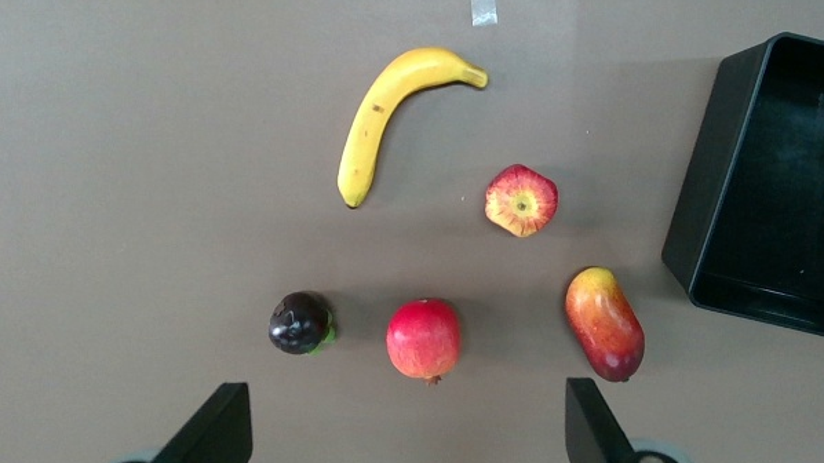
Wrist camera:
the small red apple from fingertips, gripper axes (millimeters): right 81, up 24, forward 331
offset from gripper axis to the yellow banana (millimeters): left 48, up 105
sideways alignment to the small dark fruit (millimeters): left 134
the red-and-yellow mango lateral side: right
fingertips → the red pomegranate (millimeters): 356
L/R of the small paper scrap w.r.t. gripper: right
